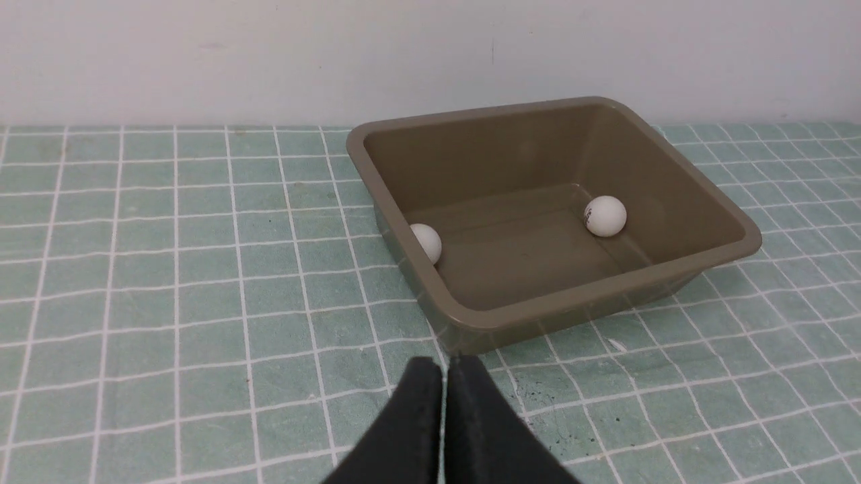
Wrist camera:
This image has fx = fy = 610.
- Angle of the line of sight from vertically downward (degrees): 47
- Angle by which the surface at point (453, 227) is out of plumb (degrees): 89
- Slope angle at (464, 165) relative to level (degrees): 86
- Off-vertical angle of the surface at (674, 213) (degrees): 8
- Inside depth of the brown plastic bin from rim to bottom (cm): 9.6
